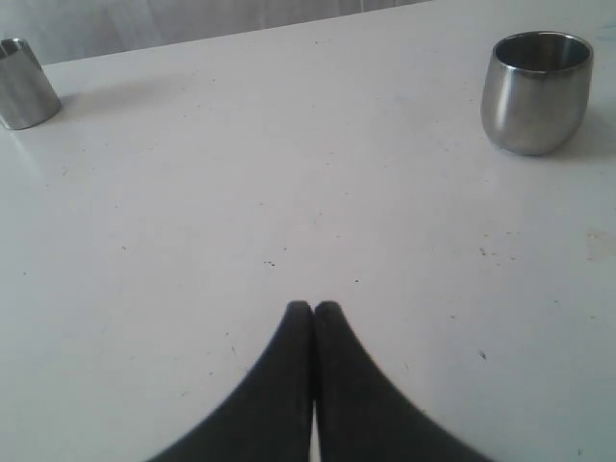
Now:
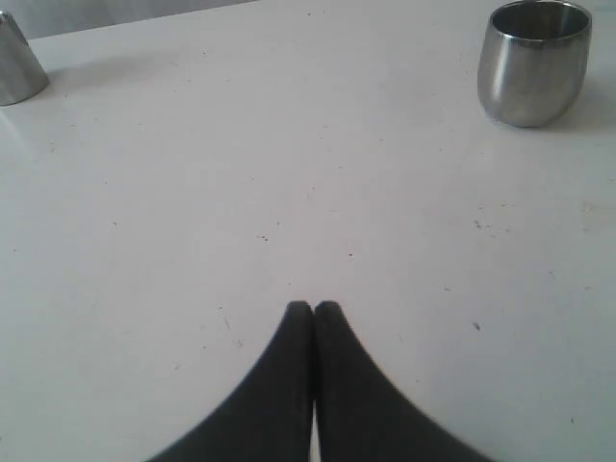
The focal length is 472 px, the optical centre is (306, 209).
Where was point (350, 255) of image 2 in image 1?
[356, 280]
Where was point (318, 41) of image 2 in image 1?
[324, 70]
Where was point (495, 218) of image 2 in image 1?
[500, 245]
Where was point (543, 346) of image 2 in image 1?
[549, 374]
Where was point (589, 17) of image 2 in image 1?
[590, 50]
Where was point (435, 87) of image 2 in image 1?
[439, 115]
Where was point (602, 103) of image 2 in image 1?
[604, 133]
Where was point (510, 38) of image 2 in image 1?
[513, 69]
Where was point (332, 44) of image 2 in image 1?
[338, 73]
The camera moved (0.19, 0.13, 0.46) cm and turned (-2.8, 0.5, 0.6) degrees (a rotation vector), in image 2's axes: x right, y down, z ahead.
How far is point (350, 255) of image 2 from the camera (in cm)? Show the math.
In image 1: (356, 280)
Lens distortion: small
Without the rotation = (356, 280) rotated by (2.8, -0.5, -0.6) degrees = (352, 256)
Shift in x = 352 − 350 = 2 px, too small to triangulate
Depth by eye ≈ 29.4 cm
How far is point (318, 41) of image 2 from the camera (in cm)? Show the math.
In image 1: (324, 70)
Lens distortion: small
Without the rotation = (324, 70) rotated by (2.8, -0.5, -0.6) degrees = (319, 44)
Shift in y = 44 − 41 = 3 px, too small to triangulate
Depth by eye ≈ 54.5 cm
